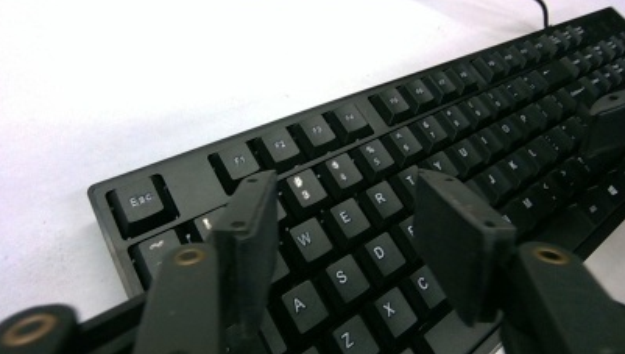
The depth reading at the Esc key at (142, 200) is 120 mm.
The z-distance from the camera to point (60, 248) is 126 mm.
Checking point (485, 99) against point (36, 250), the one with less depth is point (36, 250).
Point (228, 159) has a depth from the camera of 134 mm.
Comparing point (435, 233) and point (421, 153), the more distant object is point (421, 153).
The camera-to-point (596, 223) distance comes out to 170 mm.
